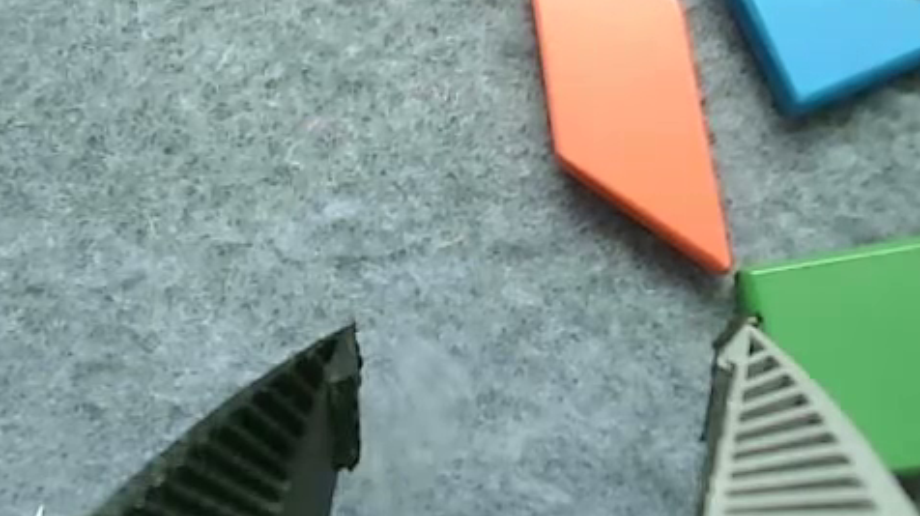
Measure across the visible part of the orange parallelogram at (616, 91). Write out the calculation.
Real span ~ 2.5 cm
Opposite edges: (548, 105), (698, 76)
Span in the image = sqrt((698 - 548)**2 + (105 - 76)**2) = 153 px
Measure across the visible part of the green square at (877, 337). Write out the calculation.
Real span ~ 3.4 cm
Opposite edges: (861, 247), (902, 471)
Span in the image = sqrt((902 - 861)**2 + (471 - 247)**2) = 228 px
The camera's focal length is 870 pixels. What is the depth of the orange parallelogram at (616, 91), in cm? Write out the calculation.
Depth = focal length * real span / span in the image = 870 * 2.5 / 153 = 14.2 cm
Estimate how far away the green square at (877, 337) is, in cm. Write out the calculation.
Depth = focal length * real span / span in the image = 870 * 3.4 / 228 = 13.0 cm
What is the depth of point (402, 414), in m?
0.154
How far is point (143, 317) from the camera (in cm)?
16.6
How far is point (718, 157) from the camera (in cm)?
15.3
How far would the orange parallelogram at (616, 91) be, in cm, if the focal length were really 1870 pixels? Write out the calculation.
Depth = focal length * real span / span in the image = 1870 * 2.5 / 153 = 30.6 cm
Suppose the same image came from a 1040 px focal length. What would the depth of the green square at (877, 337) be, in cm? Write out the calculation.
Depth = focal length * real span / span in the image = 1040 * 3.4 / 228 = 15.5 cm
